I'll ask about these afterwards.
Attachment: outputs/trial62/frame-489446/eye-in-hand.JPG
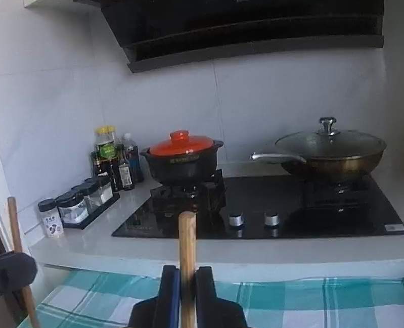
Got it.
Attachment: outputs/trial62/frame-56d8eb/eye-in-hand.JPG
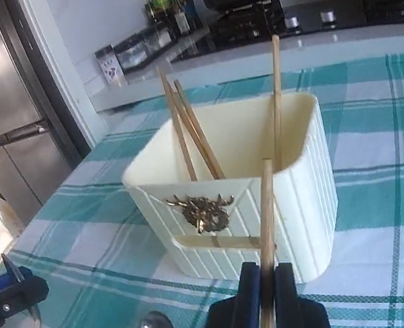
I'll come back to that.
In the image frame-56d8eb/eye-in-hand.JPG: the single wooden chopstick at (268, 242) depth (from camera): 12.8 cm
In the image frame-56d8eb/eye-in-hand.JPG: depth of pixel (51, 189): 127.0 cm
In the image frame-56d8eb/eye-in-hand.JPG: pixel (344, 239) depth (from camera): 29.5 cm
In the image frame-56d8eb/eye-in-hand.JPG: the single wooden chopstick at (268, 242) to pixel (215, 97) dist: 59.9 cm
